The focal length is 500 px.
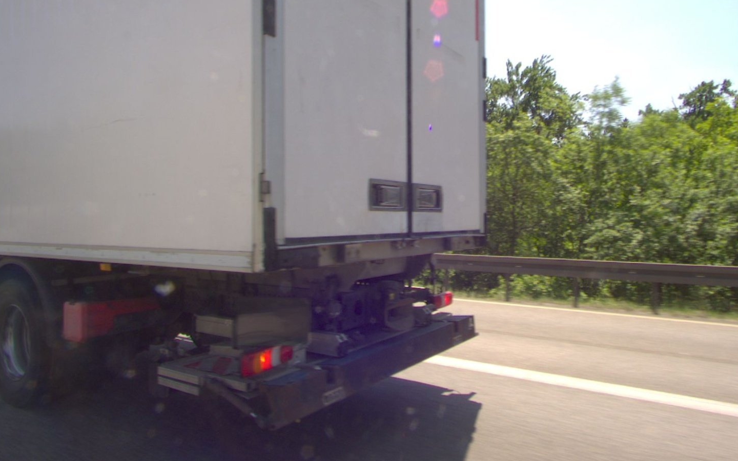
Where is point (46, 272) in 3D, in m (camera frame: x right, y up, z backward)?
(-2.36, -0.29, -3.97)

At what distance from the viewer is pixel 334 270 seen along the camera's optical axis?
247cm

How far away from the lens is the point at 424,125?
3.23 meters

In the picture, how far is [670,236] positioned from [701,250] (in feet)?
4.23

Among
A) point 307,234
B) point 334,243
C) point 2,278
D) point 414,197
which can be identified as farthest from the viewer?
point 2,278

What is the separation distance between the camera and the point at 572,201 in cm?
1650

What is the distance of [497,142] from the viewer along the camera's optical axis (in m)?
4.24

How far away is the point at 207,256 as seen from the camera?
2717mm

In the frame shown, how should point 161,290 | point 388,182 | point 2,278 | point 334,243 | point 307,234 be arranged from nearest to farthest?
point 307,234, point 334,243, point 388,182, point 161,290, point 2,278

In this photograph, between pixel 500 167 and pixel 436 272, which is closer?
pixel 436 272

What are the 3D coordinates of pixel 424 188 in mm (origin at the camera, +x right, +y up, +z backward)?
(361, 260, -3202)

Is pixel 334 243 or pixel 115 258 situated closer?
pixel 334 243

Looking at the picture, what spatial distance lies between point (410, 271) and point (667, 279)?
6.02 m

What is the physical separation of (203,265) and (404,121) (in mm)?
1382

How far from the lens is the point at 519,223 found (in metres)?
18.7

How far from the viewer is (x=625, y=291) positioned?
16.1m

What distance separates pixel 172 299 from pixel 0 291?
1.44m

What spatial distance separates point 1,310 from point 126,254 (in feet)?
6.84

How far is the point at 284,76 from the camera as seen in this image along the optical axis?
2.42 metres

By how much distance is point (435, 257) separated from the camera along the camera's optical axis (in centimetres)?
343

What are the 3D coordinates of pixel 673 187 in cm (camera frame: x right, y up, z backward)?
(983, 132, -1536)

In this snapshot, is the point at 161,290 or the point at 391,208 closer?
the point at 391,208

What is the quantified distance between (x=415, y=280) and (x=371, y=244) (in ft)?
4.16
